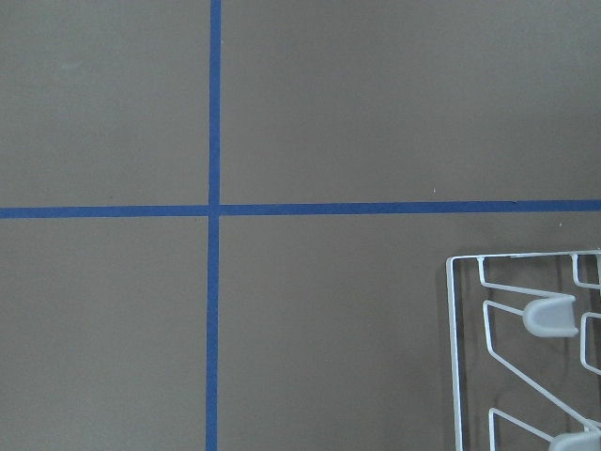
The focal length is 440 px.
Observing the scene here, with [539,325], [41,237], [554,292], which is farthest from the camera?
[41,237]

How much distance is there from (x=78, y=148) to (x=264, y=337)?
25.2 cm

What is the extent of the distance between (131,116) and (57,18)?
0.130 meters

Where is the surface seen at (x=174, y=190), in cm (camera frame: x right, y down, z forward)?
(-11.8, -3.5, 40.7)

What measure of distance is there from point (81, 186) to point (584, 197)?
1.503 ft

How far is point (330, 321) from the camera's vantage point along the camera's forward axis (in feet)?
1.264

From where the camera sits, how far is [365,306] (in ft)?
1.261

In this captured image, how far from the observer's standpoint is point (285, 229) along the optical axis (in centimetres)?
39.6

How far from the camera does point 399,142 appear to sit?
397 millimetres

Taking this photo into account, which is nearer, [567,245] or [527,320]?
[527,320]

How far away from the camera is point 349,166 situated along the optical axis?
15.66 inches

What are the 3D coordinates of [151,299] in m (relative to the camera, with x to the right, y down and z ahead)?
(-0.136, 0.066, 0.398)

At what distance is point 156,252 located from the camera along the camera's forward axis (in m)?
0.402

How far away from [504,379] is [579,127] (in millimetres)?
232

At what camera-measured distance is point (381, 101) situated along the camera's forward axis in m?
0.402

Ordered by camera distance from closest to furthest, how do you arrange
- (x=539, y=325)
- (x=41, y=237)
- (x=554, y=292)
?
(x=539, y=325) < (x=554, y=292) < (x=41, y=237)

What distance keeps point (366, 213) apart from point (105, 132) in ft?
0.851

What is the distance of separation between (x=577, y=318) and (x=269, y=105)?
329 mm

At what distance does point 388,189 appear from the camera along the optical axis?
1.291 ft

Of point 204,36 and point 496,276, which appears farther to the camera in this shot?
point 204,36

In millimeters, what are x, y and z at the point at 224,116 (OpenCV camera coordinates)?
(-71, -105, 410)

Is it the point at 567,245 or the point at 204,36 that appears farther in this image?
the point at 204,36

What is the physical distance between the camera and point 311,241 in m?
0.394
